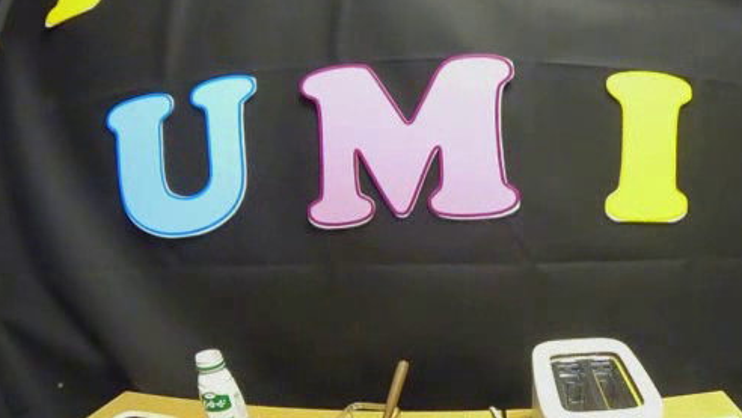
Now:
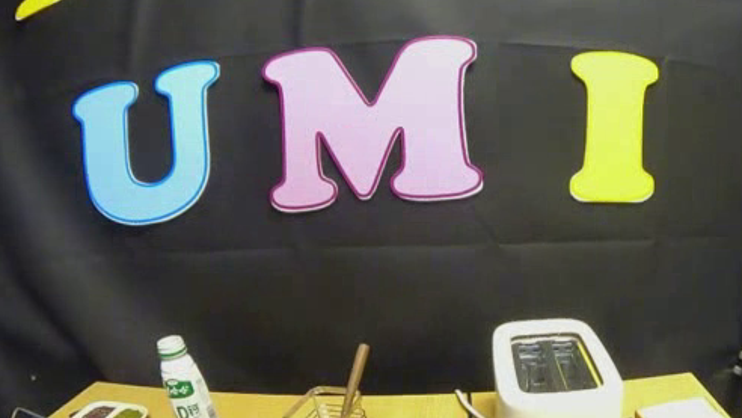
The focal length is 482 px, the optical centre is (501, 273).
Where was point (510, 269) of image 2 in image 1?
[547, 288]
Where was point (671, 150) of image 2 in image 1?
[705, 169]
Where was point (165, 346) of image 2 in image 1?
[203, 359]
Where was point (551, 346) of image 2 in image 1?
[589, 365]
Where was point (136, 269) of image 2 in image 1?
[171, 282]
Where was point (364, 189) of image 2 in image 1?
[402, 207]
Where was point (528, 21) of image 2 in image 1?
[563, 40]
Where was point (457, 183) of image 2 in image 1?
[495, 202]
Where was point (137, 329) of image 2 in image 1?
[172, 341]
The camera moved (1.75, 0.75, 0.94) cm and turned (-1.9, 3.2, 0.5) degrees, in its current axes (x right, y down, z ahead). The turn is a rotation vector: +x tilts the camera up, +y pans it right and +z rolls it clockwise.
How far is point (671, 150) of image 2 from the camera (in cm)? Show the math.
Match in image 1: (705, 169)
Lens distortion: too large to triangulate
Estimated depth ≈ 83.7 cm
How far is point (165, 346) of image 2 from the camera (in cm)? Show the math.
Match in image 1: (203, 359)
Lens distortion: too large to triangulate
Estimated depth ≈ 50.5 cm
